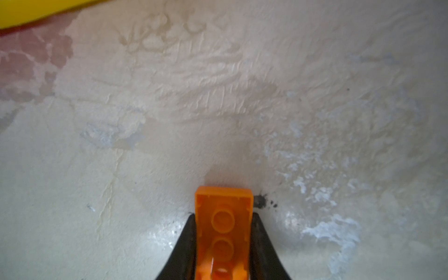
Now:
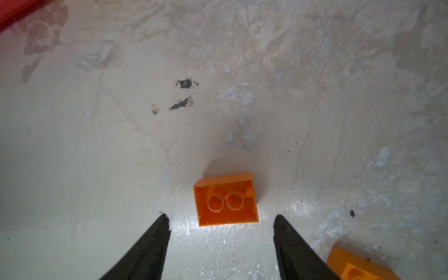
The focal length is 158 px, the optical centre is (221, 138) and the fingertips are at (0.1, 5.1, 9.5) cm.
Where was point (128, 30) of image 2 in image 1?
[173, 100]
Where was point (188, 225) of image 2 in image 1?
out of view
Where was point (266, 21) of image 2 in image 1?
[399, 139]
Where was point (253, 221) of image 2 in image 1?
out of view
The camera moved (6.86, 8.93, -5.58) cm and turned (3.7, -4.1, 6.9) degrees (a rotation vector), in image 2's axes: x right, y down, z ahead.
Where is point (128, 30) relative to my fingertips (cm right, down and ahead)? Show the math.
In image 1: (173, 100)
Lens distortion: small
With the camera's turn undone = (173, 100) rotated by (-3.7, 4.1, -6.9) degrees = (182, 116)
Shift in y = 116 - 30 = 86 px
Pixels from centre = 116 - 138 = -22 px
Depth = (focal length * move down - pixels from centre * move ahead) / shift = (158 * 8.93 - (-22) * (-5.58)) / 86 = (1410.94 - 122.76) / 86 = 1288.18 / 86 = 15.0 cm
Right of the camera: about -8.9 cm
Down from the camera: about -9.7 cm
From the fingertips = (right, down, depth) - fingertips = (-8.9, -9.7, 15.0) - (0.1, 5.1, 9.5) = (-9.0, -14.8, 5.5) cm
Is that point where the fingertips would close? no
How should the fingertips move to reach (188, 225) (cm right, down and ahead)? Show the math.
In image 1: out of view, so can't triangulate
Estimated depth: about 15.6 cm
Right of the camera: about -3.2 cm
Down from the camera: about 8.0 cm
From the fingertips = (right, down, depth) - fingertips = (-3.2, 8.0, 15.6) - (0.1, 5.1, 9.5) = (-3.3, 2.9, 6.1) cm
Is that point where the fingertips would close? no
